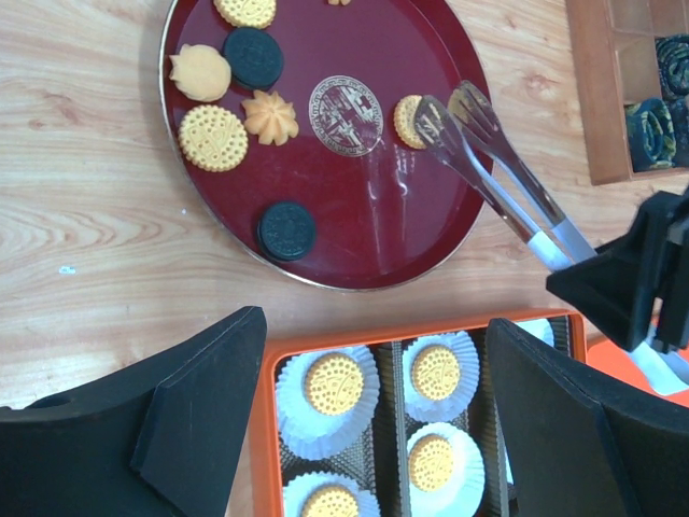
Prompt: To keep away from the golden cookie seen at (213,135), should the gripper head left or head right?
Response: right

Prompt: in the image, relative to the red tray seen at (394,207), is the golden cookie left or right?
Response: left

